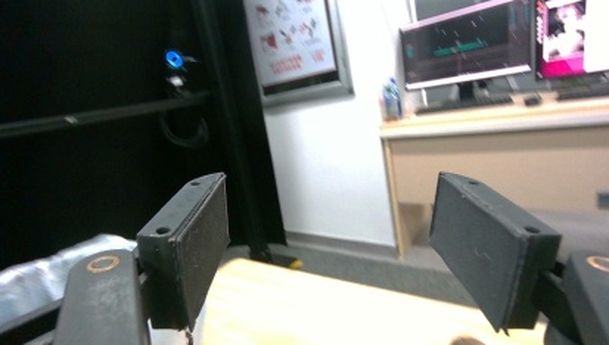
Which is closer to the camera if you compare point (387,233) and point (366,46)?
Point (366,46)
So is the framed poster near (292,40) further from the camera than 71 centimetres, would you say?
Yes
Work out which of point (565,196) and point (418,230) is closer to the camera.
Point (565,196)
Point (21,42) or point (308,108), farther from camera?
Point (308,108)
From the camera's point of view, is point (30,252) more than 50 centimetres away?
Yes
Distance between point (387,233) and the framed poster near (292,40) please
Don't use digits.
One hundred fourteen centimetres
